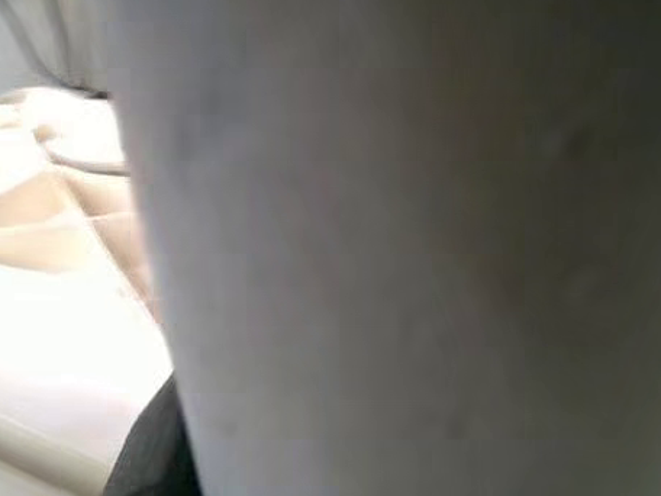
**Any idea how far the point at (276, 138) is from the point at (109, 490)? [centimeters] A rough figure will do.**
Best guess: 4 centimeters.

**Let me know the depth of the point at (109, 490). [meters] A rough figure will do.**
It's roughly 0.06 meters from the lens.

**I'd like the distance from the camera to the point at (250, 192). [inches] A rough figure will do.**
Roughly 2 inches.

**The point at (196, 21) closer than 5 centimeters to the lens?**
yes

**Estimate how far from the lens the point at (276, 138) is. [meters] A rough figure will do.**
I'd say 0.04 meters.

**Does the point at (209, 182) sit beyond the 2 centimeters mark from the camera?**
yes

